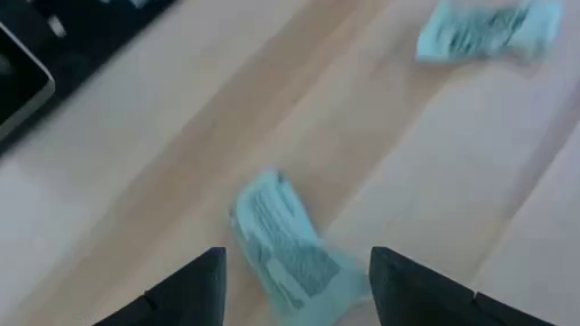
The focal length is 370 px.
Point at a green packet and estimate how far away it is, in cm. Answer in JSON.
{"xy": [312, 279], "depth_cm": 11.5}
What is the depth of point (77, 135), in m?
0.17
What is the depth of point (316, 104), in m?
0.15
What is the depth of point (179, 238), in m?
0.14
